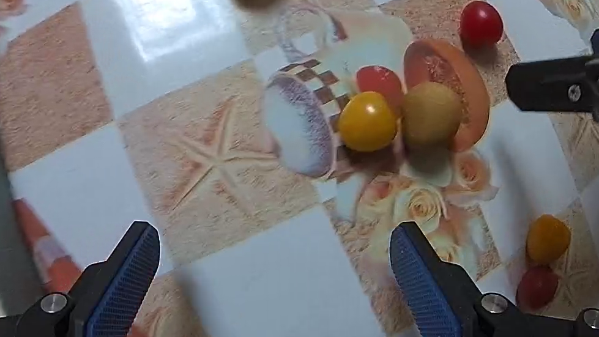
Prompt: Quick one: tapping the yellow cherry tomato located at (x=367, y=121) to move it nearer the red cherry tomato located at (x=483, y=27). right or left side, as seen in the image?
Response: left

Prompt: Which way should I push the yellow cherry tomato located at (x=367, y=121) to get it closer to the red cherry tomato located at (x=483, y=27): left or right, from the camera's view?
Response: right

